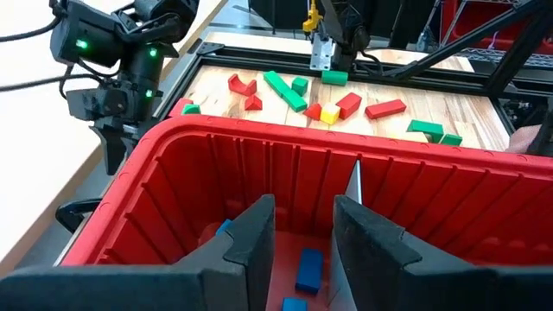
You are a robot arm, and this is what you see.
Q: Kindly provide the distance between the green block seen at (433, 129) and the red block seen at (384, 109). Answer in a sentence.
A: They're about 107mm apart.
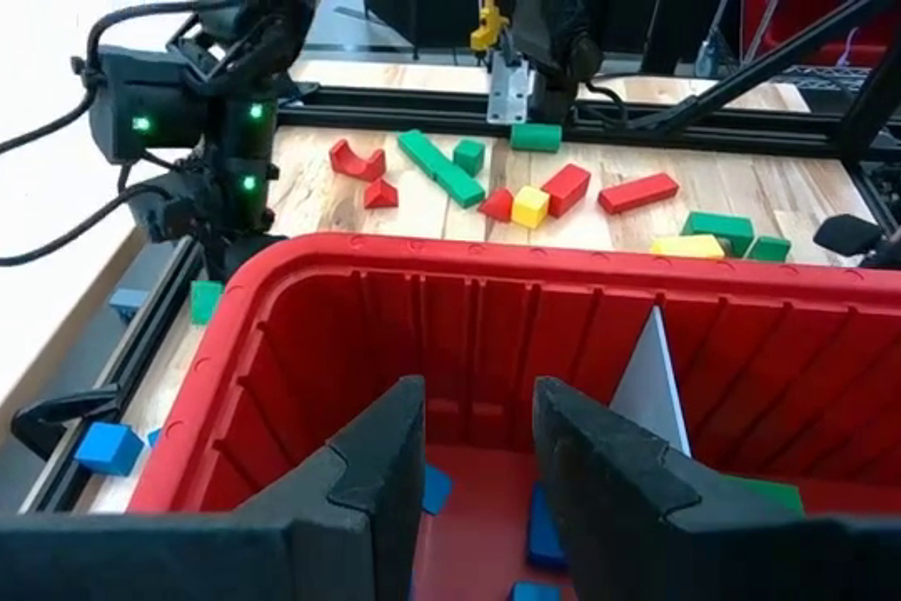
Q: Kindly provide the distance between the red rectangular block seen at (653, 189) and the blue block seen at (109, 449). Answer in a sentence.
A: They're about 586mm apart.
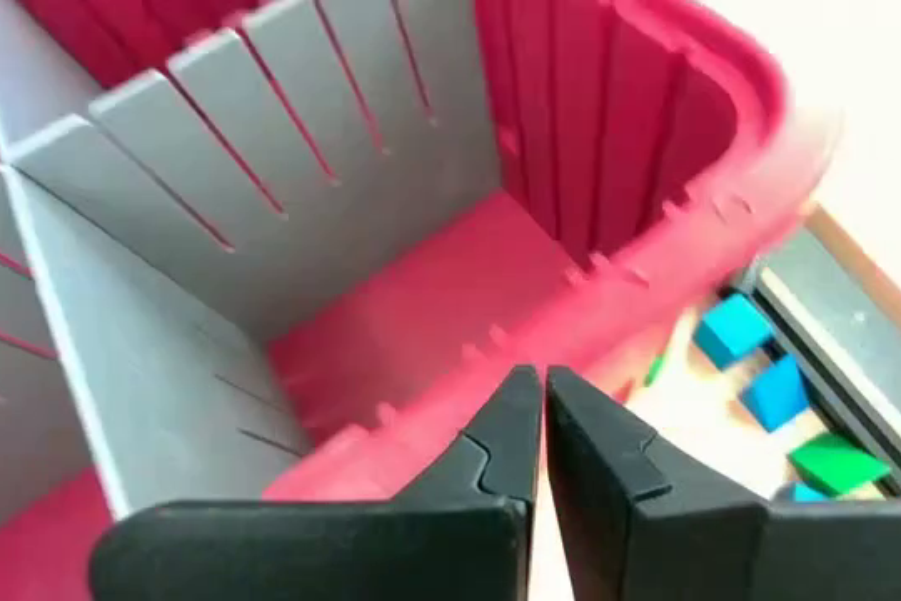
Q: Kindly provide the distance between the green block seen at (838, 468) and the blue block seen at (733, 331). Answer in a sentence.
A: They're about 91mm apart.
